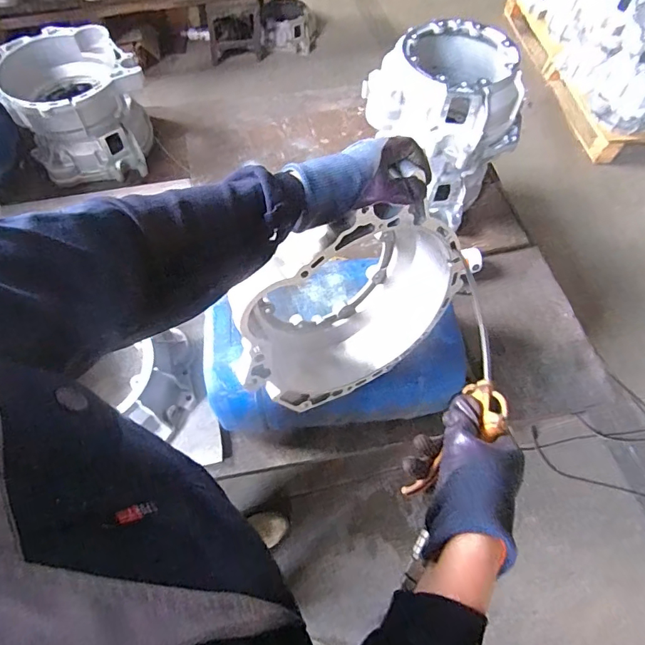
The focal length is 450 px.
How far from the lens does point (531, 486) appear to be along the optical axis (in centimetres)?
134.6

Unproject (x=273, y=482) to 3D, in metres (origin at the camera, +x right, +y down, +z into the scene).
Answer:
(-0.140, 0.448, 1.281)

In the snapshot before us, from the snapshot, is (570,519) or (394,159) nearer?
(394,159)

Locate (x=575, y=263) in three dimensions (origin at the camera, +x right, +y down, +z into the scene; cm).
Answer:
(98.0, -23.1, 176.8)

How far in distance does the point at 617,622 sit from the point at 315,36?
8.789ft

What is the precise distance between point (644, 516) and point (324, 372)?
3.756ft

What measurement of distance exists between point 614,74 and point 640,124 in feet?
0.71

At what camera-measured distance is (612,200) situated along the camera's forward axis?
1834 mm

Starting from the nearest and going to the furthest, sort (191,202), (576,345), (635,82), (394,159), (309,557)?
(191,202) < (394,159) < (576,345) < (309,557) < (635,82)

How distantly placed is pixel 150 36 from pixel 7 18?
2.116 feet

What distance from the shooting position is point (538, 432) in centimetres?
140.5

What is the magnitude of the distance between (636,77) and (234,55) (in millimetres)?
1816

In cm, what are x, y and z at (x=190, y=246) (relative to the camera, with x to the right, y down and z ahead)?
(-10.8, -6.2, 36.1)

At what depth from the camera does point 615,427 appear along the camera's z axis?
1.41 m

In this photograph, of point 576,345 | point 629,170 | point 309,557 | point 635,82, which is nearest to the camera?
point 576,345

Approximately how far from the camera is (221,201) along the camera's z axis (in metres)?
0.37

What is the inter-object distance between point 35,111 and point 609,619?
191.4cm

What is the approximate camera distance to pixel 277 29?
2.26m

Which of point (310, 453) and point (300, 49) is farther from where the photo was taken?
point (300, 49)

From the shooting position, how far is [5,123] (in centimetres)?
129.9

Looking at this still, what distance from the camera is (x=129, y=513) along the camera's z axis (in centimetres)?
22.2

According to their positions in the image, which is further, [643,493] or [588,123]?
[588,123]

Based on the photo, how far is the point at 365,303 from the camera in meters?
0.79
